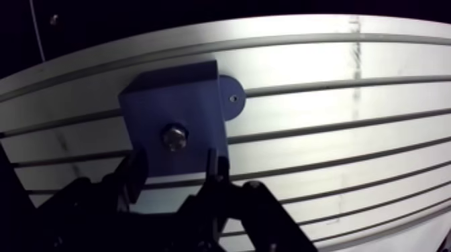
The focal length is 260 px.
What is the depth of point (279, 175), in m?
0.298
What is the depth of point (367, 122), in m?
0.273
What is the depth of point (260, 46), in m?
0.231
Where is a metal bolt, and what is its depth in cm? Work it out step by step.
Position in the image: (174, 134)
Edge pixels: (174, 125), (174, 151)
Apparent size = 151 - 125 = 26 px
True size ≈ 1.9 cm
Distance = focal length × true size / apparent size = 260 × 1.9 / 26 = 19.0 cm
